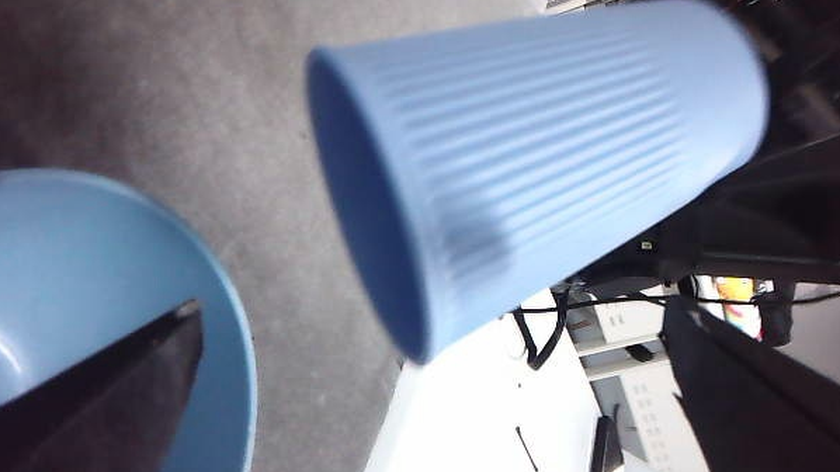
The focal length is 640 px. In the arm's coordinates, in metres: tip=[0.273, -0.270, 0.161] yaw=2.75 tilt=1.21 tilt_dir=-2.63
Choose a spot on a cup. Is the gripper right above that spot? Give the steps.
Cup: at (535, 165)
Spot straight below the gripper: (438, 318)
Error right in the picture ~ -0.001 m
Error up in the picture ~ 0.027 m
Picture right, in the arm's axes = (cos(yaw), sin(yaw)) = (cos(2.75), sin(2.75)) = (-0.924, 0.382)
Picture up, in the arm's axes = (-sin(yaw), cos(yaw)) = (-0.382, -0.924)
Move = error right * picture right + error up * picture up = -0.001 * (-0.924, 0.382) + 0.027 * (-0.382, -0.924) = (-0.009, -0.025) m
New position = tip + move = (0.273, -0.270) + (-0.009, -0.025) = (0.264, -0.295) m
Length of the move = sqrt((-0.009)**2 + (-0.025)**2) = 0.027 m
Lined up (within 0.02 m)? 0.027 >= 0.02, so no
